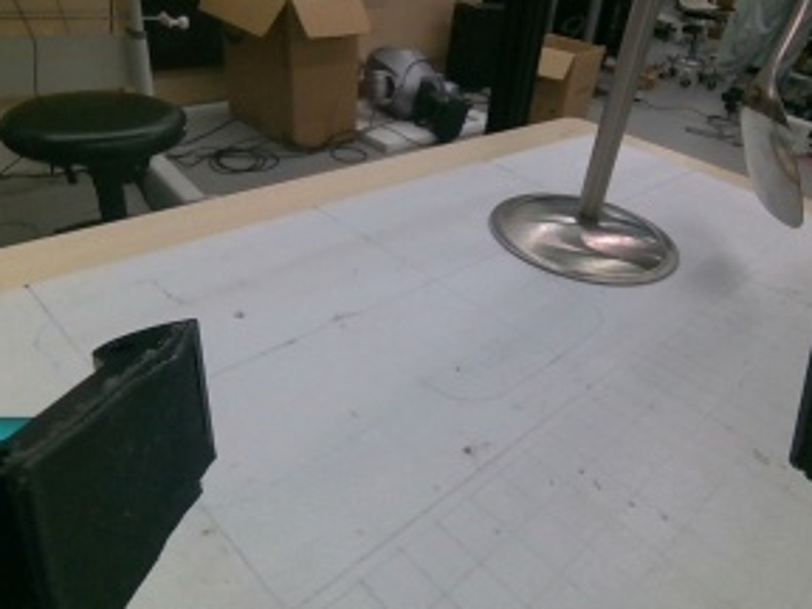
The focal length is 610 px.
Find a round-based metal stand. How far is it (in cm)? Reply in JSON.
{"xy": [613, 249], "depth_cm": 46.2}
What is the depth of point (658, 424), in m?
0.314
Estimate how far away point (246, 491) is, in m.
0.249
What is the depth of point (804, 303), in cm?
44.1
